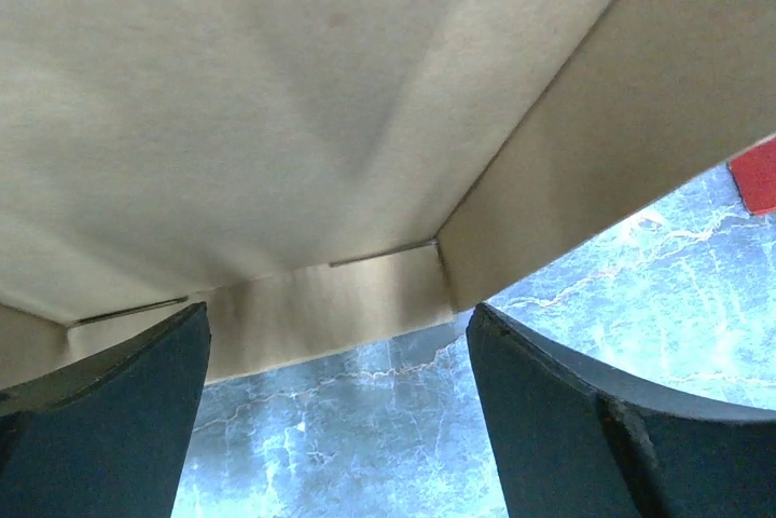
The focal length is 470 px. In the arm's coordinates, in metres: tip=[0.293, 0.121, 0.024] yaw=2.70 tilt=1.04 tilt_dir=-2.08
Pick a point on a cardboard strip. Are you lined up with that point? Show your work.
Cardboard strip: pixel (673, 89)
Where the gripper would land if lowered vertically: (333, 314)
Offset right in the picture ≈ 0.044 m
Offset up in the picture ≈ 0.031 m
Picture right, in the arm's axes = (cos(yaw), sin(yaw)) = (cos(2.70), sin(2.70)) = (-0.904, 0.427)
Picture up, in the arm's axes = (-sin(yaw), cos(yaw)) = (-0.427, -0.904)
Move = offset right * picture right + offset up * picture up = 0.044 * (-0.904, 0.427) + 0.031 * (-0.427, -0.904) = (-0.053, -0.009) m
Goal = tip + move = (0.293, 0.121) + (-0.053, -0.009) = (0.240, 0.112) m
Length of the move = sqrt((-0.053)^2 + (-0.009)^2) = 0.054 m
Lined up (within 0.02 m)? 0.054 >= 0.02, so no
